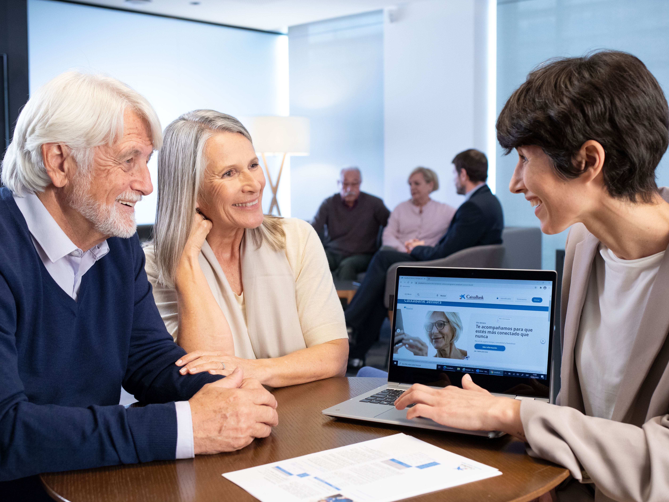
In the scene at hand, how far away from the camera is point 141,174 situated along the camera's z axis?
4.92 ft

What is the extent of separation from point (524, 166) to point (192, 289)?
90 centimetres

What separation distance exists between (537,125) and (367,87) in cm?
659

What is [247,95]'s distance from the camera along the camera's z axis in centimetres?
827

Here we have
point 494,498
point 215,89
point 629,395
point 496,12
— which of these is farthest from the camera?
point 215,89

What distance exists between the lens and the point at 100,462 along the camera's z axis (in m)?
1.13

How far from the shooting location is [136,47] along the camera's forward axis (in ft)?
24.0

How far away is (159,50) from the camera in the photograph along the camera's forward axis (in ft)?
24.6

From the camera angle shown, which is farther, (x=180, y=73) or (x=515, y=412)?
(x=180, y=73)

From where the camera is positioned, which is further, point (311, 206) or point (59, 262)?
point (311, 206)

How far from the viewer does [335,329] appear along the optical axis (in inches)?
74.1

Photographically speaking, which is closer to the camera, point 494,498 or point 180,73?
point 494,498

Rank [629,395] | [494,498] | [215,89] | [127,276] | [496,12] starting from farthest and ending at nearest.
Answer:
[215,89] → [496,12] → [127,276] → [629,395] → [494,498]

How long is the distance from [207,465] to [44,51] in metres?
6.57

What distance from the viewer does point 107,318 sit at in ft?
4.74

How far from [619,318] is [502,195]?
5489 millimetres

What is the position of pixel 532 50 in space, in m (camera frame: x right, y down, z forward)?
(1.86, -1.88, 6.39)

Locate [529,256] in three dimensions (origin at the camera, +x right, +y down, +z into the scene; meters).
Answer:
(1.74, 0.05, 6.08)

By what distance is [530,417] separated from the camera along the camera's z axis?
1140 mm

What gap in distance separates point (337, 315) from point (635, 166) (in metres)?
0.93

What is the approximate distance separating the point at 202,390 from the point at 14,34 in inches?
251

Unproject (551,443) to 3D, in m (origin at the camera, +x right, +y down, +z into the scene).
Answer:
(0.35, 0.31, 1.11)

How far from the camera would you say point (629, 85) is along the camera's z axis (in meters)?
1.22
